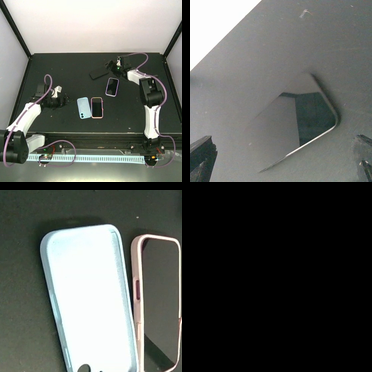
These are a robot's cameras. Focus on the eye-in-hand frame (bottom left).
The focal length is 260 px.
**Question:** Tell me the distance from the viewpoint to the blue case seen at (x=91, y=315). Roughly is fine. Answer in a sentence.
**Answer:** The z-distance from the camera to the blue case seen at (x=91, y=315) is 9 inches.

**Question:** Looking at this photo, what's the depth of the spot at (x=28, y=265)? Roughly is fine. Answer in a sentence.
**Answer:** The camera is separated from the spot at (x=28, y=265) by 7 inches.

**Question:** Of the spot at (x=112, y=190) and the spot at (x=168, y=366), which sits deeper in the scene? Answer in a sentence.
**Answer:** Of the spot at (x=112, y=190) and the spot at (x=168, y=366), the camera is farther from the spot at (x=168, y=366).

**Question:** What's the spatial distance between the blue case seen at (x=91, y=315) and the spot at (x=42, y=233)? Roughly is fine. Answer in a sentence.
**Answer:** A string stretched from the blue case seen at (x=91, y=315) to the spot at (x=42, y=233) would measure 3 inches.

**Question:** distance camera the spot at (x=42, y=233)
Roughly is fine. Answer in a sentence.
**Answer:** The distance between the camera and the spot at (x=42, y=233) comes out to 8 inches.

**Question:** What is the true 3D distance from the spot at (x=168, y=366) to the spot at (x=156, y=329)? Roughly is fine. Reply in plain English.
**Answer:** Straight-line distance, the spot at (x=168, y=366) to the spot at (x=156, y=329): 2 inches.

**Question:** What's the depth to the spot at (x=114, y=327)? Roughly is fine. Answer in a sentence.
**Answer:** The camera is separated from the spot at (x=114, y=327) by 9 inches.

